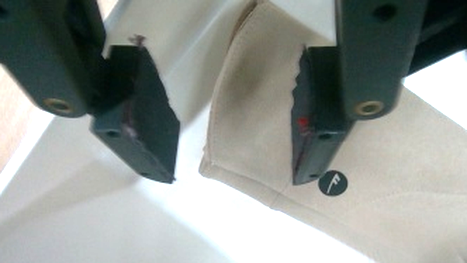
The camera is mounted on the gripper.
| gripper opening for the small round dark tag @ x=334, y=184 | 0.016 m |
